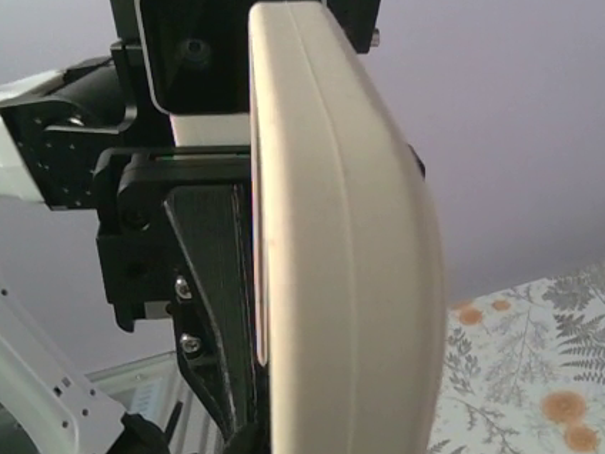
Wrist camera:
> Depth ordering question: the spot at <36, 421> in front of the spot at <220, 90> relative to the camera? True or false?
false
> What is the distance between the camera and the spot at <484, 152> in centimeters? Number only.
73.5
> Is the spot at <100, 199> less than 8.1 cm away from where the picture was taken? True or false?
false
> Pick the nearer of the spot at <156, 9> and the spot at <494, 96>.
spot at <156, 9>
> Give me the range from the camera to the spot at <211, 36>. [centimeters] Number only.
14.7
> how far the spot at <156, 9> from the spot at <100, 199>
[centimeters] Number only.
6.6
